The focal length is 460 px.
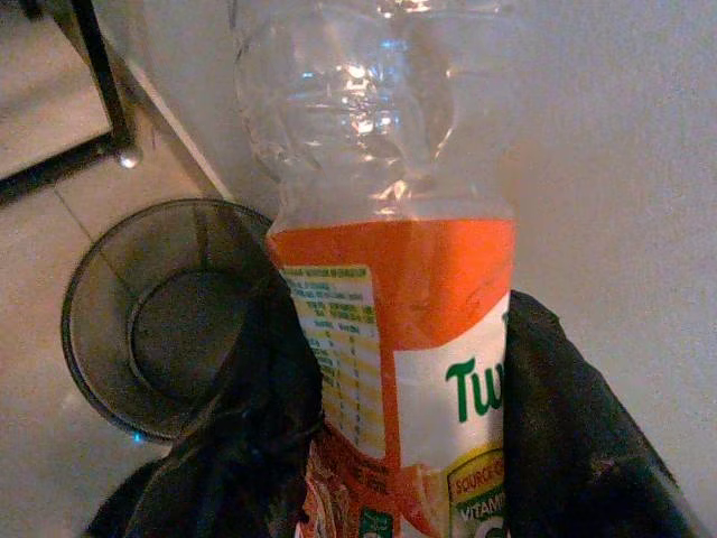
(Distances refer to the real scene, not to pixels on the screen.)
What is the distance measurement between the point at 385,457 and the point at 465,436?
0.48 inches

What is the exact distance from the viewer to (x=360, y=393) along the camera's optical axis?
0.06m

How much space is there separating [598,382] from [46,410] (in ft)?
2.55

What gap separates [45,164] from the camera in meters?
0.70

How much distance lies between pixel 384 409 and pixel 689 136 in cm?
17.2

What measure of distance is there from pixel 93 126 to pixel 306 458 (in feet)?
2.64

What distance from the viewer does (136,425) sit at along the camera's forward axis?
0.45 metres

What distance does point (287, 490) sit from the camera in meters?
0.06

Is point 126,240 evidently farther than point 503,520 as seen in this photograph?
Yes

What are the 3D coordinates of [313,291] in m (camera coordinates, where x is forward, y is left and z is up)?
(0.064, 0.007, -0.004)

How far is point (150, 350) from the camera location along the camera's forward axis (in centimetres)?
67.7

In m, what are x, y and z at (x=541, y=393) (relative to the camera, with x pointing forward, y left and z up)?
(0.064, -0.026, -0.018)

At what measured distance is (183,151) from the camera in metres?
0.72

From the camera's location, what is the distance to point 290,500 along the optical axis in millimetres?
64

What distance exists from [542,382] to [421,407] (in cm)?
1.8

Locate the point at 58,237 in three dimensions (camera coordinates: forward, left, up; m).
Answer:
(0.699, 0.466, 0.042)

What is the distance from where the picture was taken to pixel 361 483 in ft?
0.22

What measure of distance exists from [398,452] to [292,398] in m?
0.02

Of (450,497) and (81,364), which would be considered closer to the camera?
(450,497)

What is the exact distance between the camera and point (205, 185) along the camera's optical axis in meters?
0.72

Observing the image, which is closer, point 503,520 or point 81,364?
point 503,520
